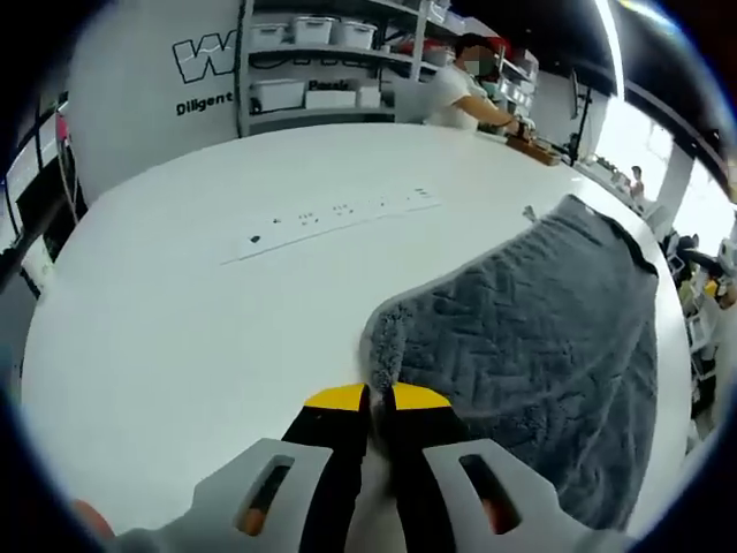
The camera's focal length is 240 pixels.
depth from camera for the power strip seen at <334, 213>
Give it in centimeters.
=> 26.5 centimeters
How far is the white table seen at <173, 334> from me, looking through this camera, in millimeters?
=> 134 millimeters
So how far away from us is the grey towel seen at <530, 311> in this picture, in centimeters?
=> 16.2 centimeters
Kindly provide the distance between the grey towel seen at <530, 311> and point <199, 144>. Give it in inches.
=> 99.7 inches
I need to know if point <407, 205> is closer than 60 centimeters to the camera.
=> Yes
